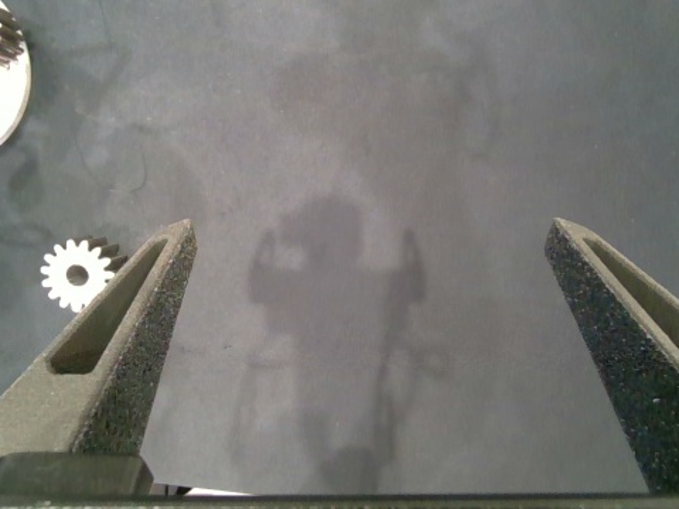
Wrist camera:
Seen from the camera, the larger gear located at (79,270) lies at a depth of 31.9 centimeters.
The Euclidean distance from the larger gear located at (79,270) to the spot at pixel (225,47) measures 19.0 centimeters.
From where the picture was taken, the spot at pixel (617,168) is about 35.3 centimeters away.
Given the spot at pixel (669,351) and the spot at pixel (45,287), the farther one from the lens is the spot at pixel (45,287).
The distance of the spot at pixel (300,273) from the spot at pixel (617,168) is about 25.4 centimeters.
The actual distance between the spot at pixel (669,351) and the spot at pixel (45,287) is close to 38.1 centimeters.
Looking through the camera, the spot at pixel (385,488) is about 37.7 centimeters away.
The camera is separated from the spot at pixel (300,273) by 35.0 centimeters.
